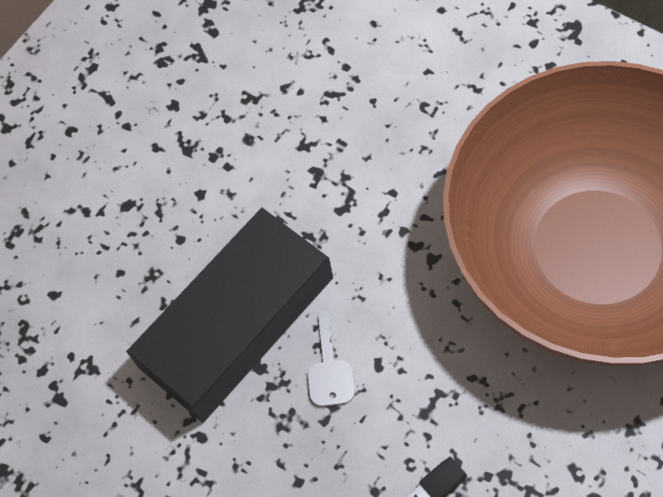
true distance the spot at pixel (140, 244) to the box located at (231, 314) (cm) = 9
range to the spot at pixel (584, 192) (cm) = 68
the key located at (329, 373) observed depth (cm) = 65
